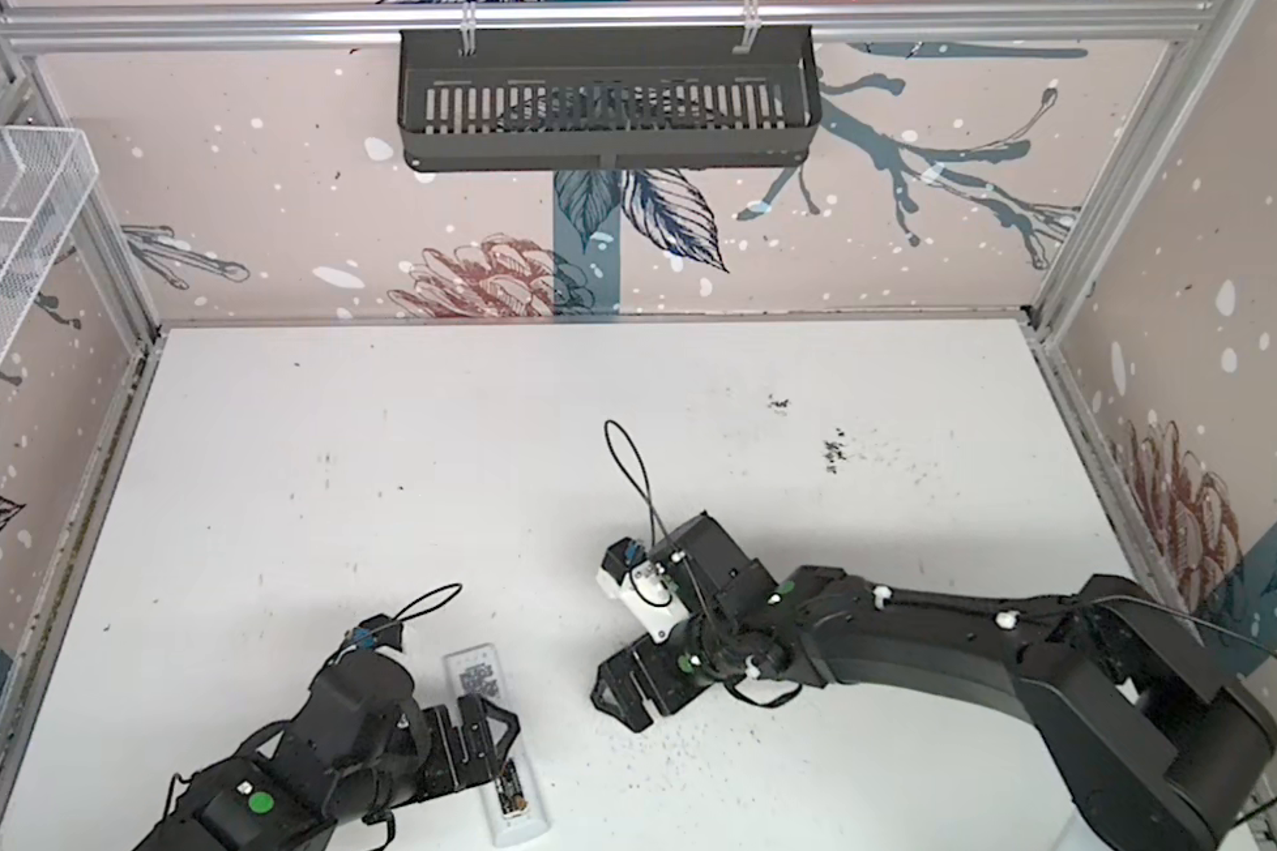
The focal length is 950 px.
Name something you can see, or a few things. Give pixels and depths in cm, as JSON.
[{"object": "horizontal aluminium frame bar", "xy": [1106, 22], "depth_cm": 95.9}, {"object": "black hanging wire basket", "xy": [466, 97], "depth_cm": 97.9}]
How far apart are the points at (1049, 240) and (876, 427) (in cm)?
35.1
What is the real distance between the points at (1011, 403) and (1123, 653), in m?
0.69
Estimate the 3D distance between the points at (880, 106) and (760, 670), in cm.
68.7
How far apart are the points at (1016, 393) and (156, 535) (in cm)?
103.0
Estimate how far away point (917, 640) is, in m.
0.57
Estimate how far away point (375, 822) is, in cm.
70.5
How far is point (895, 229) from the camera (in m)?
1.20
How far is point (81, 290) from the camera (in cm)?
118.6
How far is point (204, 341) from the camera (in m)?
1.27
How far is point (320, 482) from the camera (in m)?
1.10
